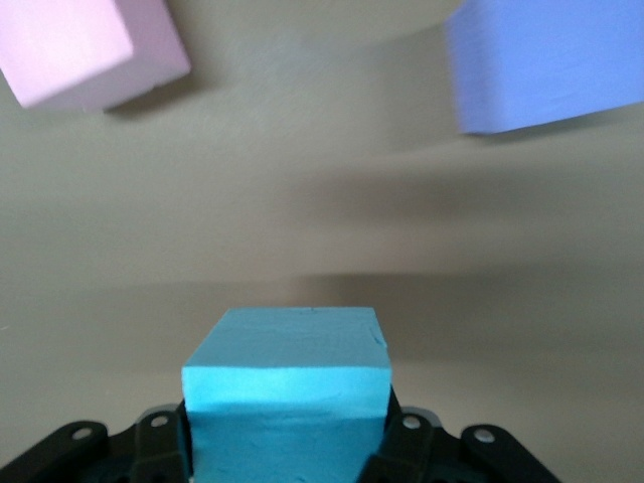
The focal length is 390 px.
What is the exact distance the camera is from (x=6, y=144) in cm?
24.8

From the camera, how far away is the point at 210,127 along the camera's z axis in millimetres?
234

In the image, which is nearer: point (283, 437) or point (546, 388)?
point (283, 437)

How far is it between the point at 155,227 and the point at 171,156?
4.9 cm

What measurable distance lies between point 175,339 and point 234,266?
0.07 meters

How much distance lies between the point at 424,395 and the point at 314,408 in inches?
6.99

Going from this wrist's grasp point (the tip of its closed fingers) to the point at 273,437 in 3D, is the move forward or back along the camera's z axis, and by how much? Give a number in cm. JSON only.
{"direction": "back", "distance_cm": 4.3}

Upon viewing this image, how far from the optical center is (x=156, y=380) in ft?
0.95

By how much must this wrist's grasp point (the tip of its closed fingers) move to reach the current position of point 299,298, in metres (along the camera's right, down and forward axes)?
(-0.006, -0.023, 0.096)

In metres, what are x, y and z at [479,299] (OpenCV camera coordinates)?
(0.099, 0.036, 0.248)

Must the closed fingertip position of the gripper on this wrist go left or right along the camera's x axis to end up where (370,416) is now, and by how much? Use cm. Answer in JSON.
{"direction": "right", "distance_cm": 2.5}

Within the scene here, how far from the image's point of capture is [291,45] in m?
0.22

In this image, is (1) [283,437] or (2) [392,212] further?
(2) [392,212]

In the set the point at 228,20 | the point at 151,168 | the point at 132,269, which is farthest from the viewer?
the point at 132,269

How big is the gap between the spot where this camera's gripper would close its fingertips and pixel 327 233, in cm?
10.6

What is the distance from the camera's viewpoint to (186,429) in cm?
12.1

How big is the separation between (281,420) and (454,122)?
0.18 meters

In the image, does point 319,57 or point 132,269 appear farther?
point 132,269

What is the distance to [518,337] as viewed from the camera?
0.25 m

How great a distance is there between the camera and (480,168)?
22.5 centimetres

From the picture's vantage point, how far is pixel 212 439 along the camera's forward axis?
12.2cm

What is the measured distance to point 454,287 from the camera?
0.811 ft

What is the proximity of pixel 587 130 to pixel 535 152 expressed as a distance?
29 millimetres

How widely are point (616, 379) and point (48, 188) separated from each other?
39.5 centimetres

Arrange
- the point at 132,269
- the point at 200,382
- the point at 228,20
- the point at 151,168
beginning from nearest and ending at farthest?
1. the point at 200,382
2. the point at 228,20
3. the point at 151,168
4. the point at 132,269

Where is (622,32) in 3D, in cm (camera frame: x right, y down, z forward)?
(11.8, -8.3, 15.3)

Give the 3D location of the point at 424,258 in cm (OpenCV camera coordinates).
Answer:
(6.2, 0.9, 24.4)
